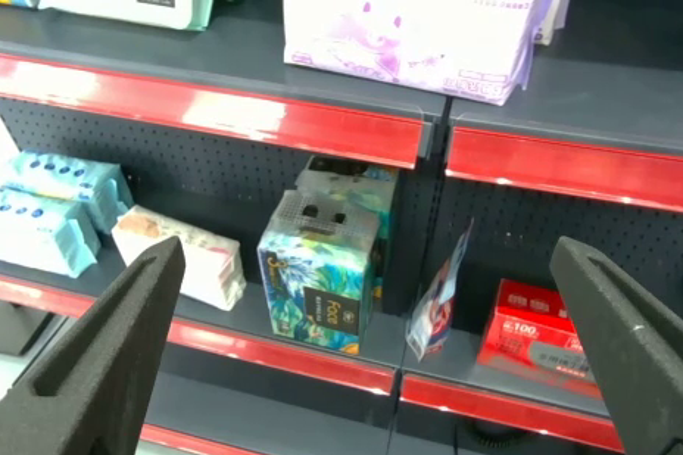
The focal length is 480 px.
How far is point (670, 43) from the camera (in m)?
0.466
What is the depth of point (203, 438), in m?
1.023
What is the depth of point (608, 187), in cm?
36.6
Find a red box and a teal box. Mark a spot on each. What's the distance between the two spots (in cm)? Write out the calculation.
Red box: at (530, 330), depth ≈ 59.8 cm
Teal box: at (317, 242), depth ≈ 56.7 cm
Gap across the image ≈ 28.7 cm
Depth gap = 59.8 - 56.7 = 3.1 cm
Total distance = √(gap across the image² + depth gap²) = √(28.7² + 3.1²) = 28.9 cm
